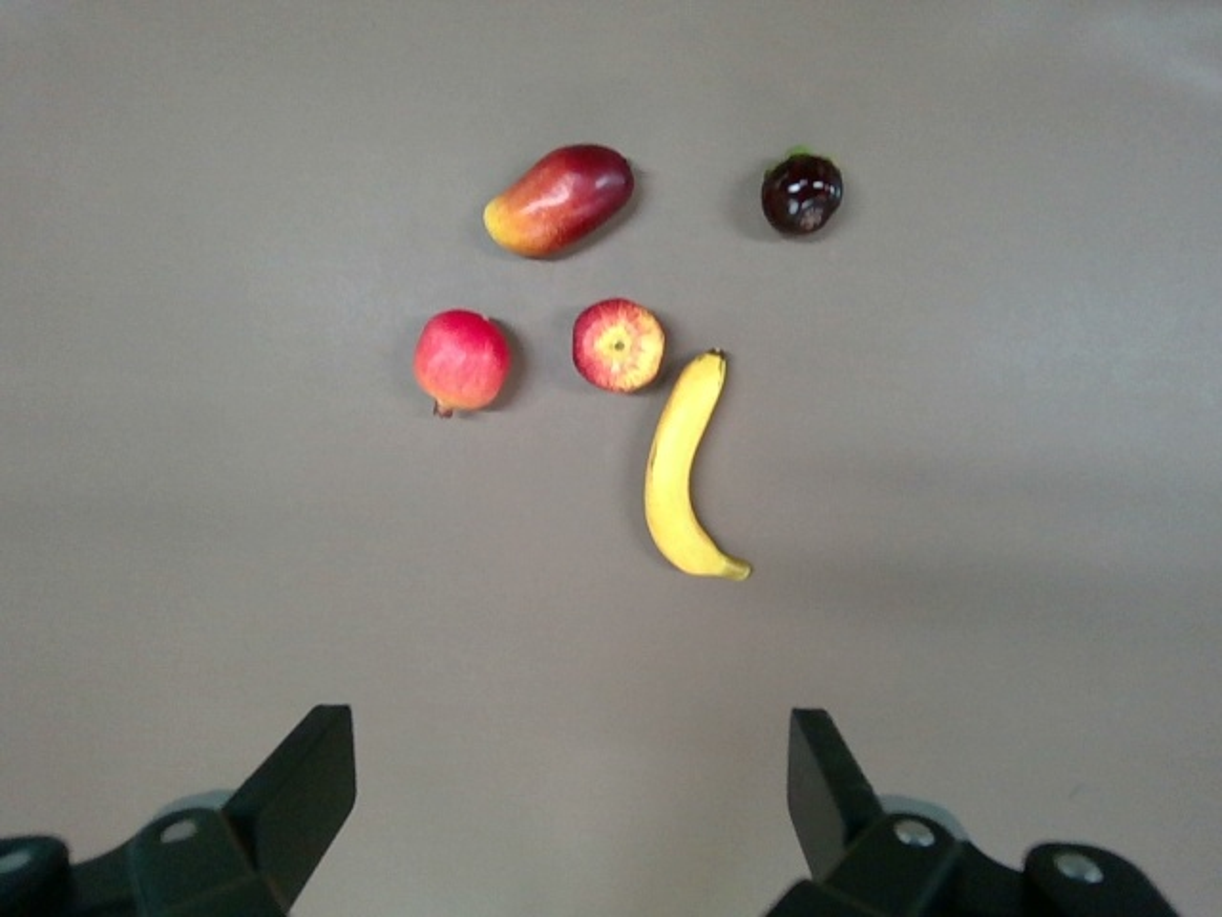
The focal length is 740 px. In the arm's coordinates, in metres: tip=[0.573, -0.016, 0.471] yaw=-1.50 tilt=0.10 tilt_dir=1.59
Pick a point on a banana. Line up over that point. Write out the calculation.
Banana: at (676, 530)
Where the gripper would land: (658, 498)
Offset right in the image ≈ 0.014 m
Offset up in the image ≈ -0.026 m
Image right, in the arm's axes = (cos(yaw), sin(yaw)) = (cos(-1.50), sin(-1.50)) = (0.071, -0.997)
Image up, in the arm's axes = (-sin(yaw), cos(yaw)) = (0.997, 0.071)
Move = offset right × image right + offset up × image up = 0.014 × (0.071, -0.997) + (-0.026) × (0.997, 0.071) = (-0.025, -0.016) m
New position = tip + move = (0.573, -0.016) + (-0.025, -0.016) = (0.548, -0.032) m
Distance to move = √((-0.025)² + (-0.016)²) = 0.030 m
Lined up already (within 0.02 m)? 0.030 ≥ 0.02, so no
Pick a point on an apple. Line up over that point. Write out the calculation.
Apple: at (617, 333)
Where the gripper would land: (658, 498)
Offset right in the image ≈ -0.028 m
Offset up in the image ≈ 0.129 m
Image right, in the arm's axes = (cos(yaw), sin(yaw)) = (cos(-1.50), sin(-1.50)) = (0.071, -0.997)
Image up, in the arm's axes = (-sin(yaw), cos(yaw)) = (0.997, 0.071)
Move = offset right × image right + offset up × image up = -0.028 × (0.071, -0.997) + 0.129 × (0.997, 0.071) = (0.127, 0.037) m
New position = tip + move = (0.573, -0.016) + (0.127, 0.037) = (0.700, 0.021) m
Distance to move = √(0.127² + 0.037²) = 0.132 m
Lined up already (within 0.02 m)? 0.132 ≥ 0.02, so no
